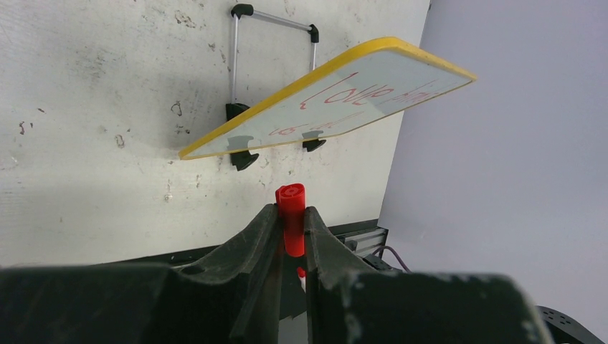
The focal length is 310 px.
**Compute the depth of point [545, 261] in camera coordinates.**
Approximately 68 cm.

**please estimate depth for point [136, 226]**
Its depth is about 28 cm.

**Along the viewing direction, how far away is point [410, 92]?**
About 31 cm from the camera.

